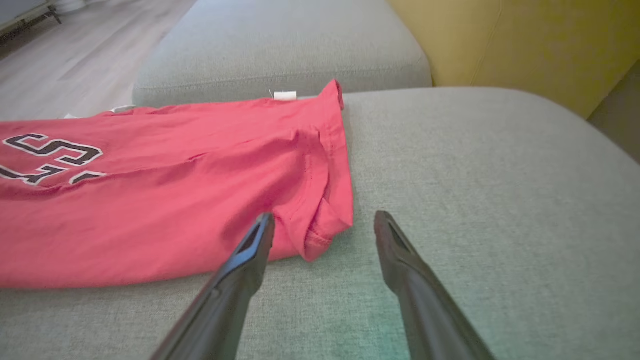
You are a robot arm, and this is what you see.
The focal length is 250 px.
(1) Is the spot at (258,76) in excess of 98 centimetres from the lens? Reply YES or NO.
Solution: NO
